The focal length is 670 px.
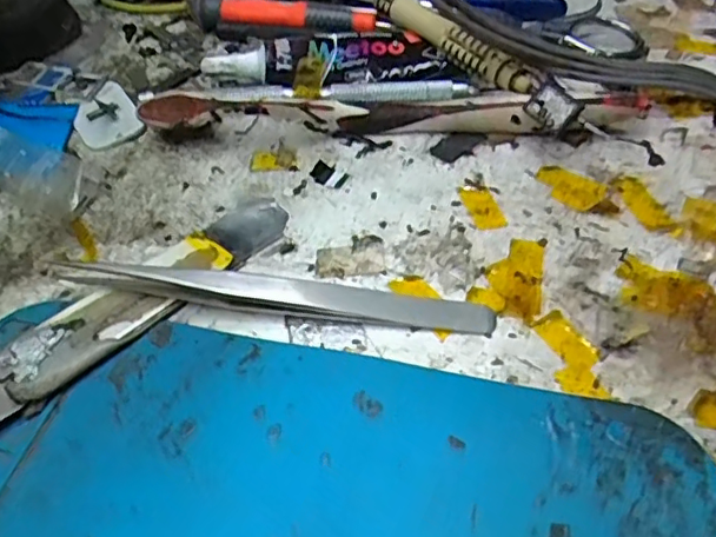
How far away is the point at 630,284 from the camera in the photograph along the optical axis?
0.20m

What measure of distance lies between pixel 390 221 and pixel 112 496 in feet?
0.38

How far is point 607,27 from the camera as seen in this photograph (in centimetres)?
27.8

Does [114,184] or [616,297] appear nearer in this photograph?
[616,297]

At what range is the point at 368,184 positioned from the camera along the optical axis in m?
0.23

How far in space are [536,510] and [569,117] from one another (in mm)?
129

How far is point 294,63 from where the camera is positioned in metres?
0.26

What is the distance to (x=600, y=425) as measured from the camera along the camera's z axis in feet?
0.54

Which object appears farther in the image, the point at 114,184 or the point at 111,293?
the point at 114,184

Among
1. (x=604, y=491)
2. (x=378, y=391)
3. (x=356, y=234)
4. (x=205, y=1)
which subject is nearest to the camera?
(x=604, y=491)

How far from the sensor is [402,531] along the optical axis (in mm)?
153

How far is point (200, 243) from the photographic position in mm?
213

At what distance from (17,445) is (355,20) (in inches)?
8.52

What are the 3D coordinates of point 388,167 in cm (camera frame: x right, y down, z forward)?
(1.1, -3.6, 23.9)

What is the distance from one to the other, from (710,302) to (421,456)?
95 millimetres

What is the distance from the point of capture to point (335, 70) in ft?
0.89

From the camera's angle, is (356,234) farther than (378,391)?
Yes

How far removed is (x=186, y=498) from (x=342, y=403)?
1.74 inches

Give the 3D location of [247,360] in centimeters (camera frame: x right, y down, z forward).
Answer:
(-3.0, 2.6, 18.5)

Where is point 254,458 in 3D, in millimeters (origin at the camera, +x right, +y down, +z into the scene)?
(-26, 47, 166)

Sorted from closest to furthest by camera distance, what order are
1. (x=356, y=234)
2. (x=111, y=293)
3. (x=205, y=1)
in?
1. (x=111, y=293)
2. (x=356, y=234)
3. (x=205, y=1)

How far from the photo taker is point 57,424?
0.17 m

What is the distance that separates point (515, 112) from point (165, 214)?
0.13m
